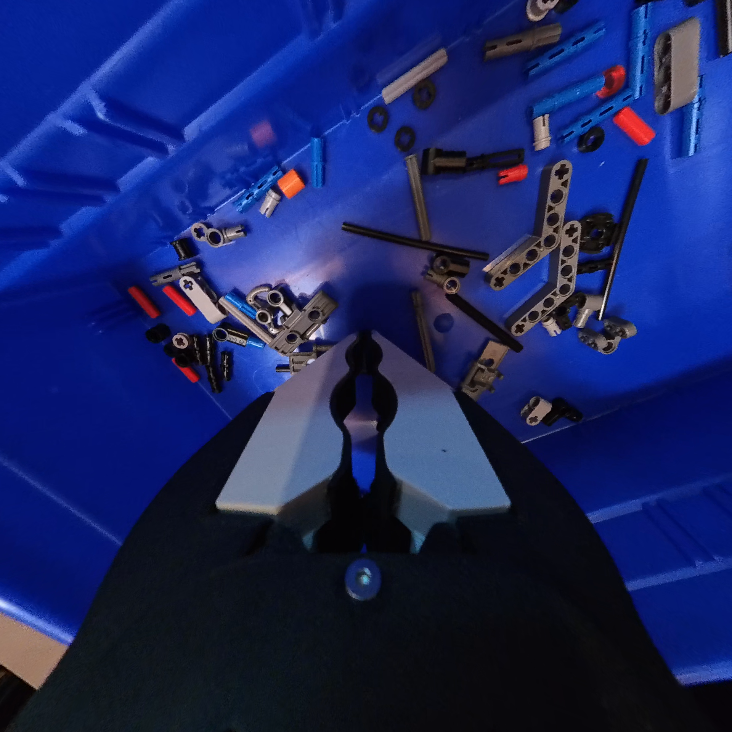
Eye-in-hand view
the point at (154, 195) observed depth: 9.4 centimeters
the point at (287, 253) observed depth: 13.7 centimeters
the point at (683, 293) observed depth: 14.2 centimeters
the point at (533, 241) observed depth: 12.7 centimeters
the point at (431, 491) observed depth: 6.6 centimeters
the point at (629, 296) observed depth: 14.3 centimeters
